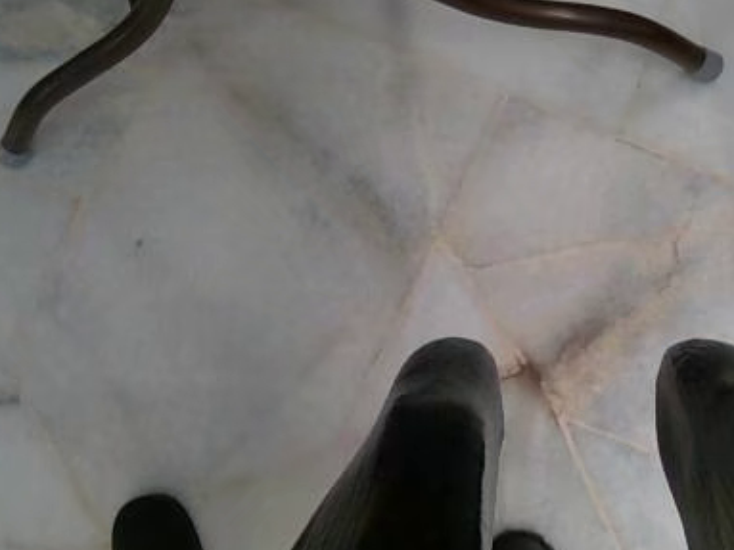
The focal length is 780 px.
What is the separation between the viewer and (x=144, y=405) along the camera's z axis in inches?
27.54

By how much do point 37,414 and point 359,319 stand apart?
0.300 m

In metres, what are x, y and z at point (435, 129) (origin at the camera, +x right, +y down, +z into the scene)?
(0.064, -0.130, 0.696)

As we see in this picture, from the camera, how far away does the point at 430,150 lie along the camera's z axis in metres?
0.694

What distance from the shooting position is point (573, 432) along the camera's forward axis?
61.8 cm

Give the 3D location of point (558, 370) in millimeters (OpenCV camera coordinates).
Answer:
(162, 81, 632)

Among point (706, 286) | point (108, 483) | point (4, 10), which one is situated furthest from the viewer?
point (4, 10)

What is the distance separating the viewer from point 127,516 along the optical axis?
67.2 cm

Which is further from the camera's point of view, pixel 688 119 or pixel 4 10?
pixel 4 10

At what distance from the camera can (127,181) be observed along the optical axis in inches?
29.36

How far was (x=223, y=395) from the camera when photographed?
2.254ft

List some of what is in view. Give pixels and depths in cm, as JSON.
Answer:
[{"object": "pale tiled floor", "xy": [232, 242], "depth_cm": 71.3}]

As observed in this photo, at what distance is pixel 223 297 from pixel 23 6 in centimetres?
37.6

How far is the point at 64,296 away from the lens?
2.410 ft

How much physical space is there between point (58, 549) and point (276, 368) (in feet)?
0.798

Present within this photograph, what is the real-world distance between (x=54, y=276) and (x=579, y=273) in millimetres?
473

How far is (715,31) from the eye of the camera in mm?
669

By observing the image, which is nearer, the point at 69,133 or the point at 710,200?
the point at 710,200
